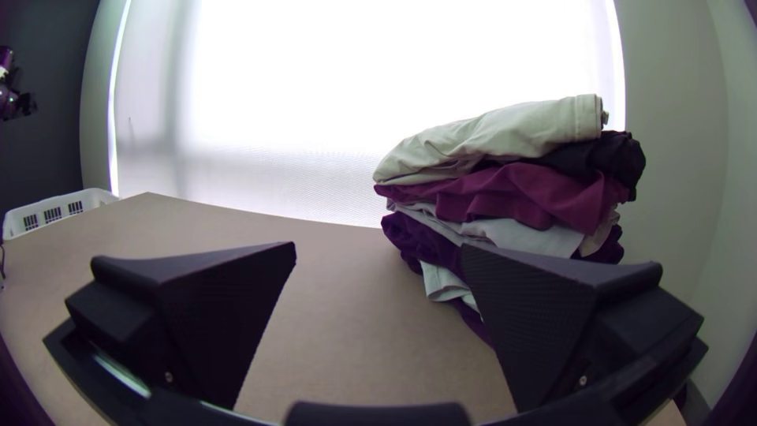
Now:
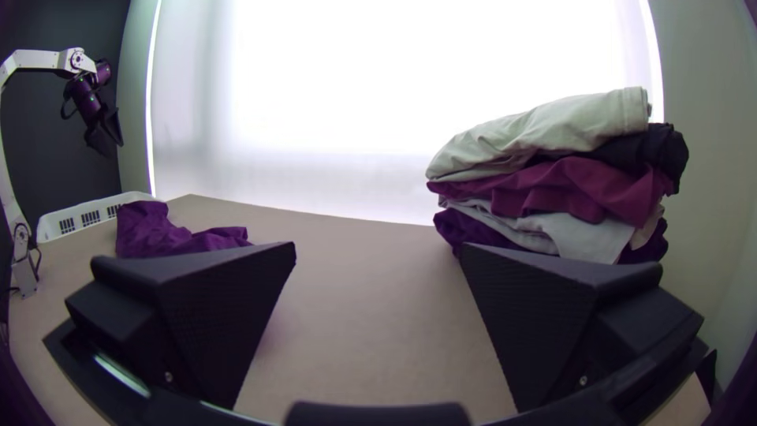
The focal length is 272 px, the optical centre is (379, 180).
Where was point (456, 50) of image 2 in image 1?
[414, 54]
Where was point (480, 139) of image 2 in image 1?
[426, 143]
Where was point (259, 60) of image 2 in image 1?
[219, 57]
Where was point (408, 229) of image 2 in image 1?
[357, 232]
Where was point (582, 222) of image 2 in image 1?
[528, 228]
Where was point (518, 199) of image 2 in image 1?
[463, 203]
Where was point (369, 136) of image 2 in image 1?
[322, 138]
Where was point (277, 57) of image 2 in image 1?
[237, 55]
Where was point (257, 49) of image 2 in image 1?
[218, 46]
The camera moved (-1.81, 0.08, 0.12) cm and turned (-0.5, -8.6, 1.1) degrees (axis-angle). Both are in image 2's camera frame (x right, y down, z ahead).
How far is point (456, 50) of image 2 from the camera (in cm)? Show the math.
Match in image 1: (414, 54)
Lens distortion: too large to triangulate
Depth by eye ≈ 56.1 cm
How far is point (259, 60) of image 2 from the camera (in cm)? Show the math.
Match in image 1: (219, 57)
Lens distortion: too large to triangulate
Depth by eye ≈ 69.9 cm
